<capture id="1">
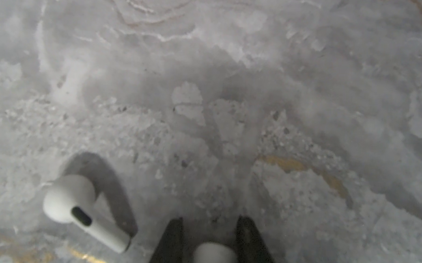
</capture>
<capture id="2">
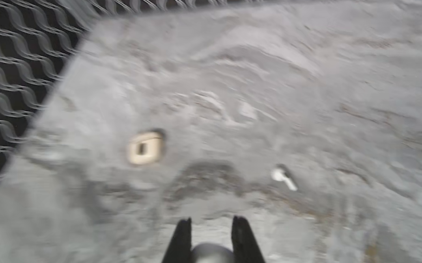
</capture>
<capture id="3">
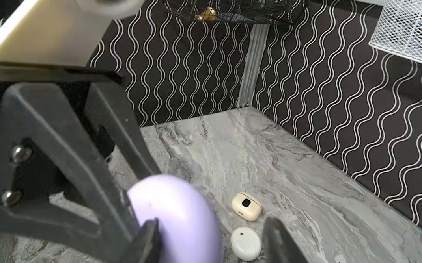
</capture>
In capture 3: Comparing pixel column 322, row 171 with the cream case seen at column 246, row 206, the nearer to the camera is the cream case seen at column 246, row 206.
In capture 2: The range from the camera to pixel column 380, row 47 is thirty-eight centimetres.
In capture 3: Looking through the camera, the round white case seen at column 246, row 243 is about forty-five centimetres away.
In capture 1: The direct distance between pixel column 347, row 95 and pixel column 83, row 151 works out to ten centimetres.
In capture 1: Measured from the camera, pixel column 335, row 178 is ten centimetres away.
